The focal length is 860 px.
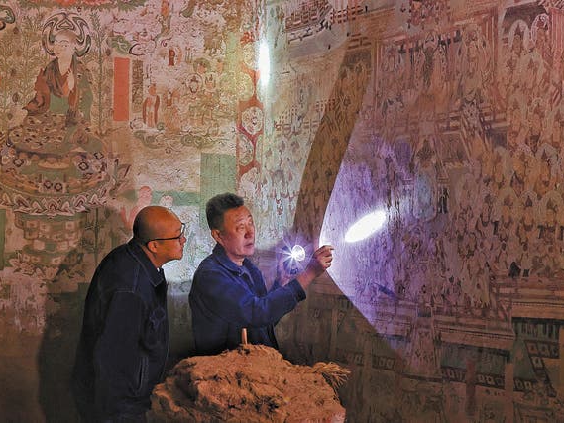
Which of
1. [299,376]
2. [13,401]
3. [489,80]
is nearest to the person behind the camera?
[299,376]

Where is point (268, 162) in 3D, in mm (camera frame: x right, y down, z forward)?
(-99, -346, 6152)

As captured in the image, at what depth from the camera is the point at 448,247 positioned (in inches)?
178

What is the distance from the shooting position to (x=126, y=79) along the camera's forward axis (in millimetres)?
5867

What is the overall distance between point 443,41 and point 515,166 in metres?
0.88

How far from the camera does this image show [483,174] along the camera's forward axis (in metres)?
4.32

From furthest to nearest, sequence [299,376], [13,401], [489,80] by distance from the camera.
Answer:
1. [13,401]
2. [489,80]
3. [299,376]

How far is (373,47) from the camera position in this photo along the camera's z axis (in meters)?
5.14

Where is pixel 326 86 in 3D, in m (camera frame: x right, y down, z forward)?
(0.29, -0.80, 5.55)

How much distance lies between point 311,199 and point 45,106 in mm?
1839

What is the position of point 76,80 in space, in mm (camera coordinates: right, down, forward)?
(-1359, -866, 5709)

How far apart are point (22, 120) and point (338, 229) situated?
2.14 metres

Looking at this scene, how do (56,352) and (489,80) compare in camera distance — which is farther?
(56,352)

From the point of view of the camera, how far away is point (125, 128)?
230 inches

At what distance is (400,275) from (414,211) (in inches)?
14.9

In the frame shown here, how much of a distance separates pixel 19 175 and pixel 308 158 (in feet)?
6.12

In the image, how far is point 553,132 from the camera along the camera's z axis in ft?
13.0

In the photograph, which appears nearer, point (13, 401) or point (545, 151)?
point (545, 151)

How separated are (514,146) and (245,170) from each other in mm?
2471

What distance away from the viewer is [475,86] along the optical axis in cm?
440

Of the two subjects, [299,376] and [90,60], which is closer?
[299,376]

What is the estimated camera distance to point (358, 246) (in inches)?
206

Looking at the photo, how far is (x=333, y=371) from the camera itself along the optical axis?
376cm
